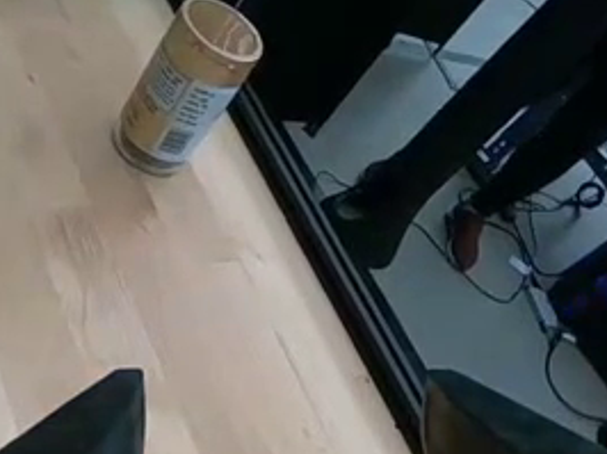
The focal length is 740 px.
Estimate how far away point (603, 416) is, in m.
2.140
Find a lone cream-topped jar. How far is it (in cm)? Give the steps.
Position in the image: (179, 83)
Edges: (141, 170), (234, 8)
Size in the image = sqrt((234 - 141)**2 + (170 - 8)**2) = 187 px
Physical size ~ 12.4 cm
Depth = focal length * physical size / size in the image = 740 * 12.4 / 187 = 49.1 cm
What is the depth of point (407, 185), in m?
1.807
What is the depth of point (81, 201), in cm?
47.4
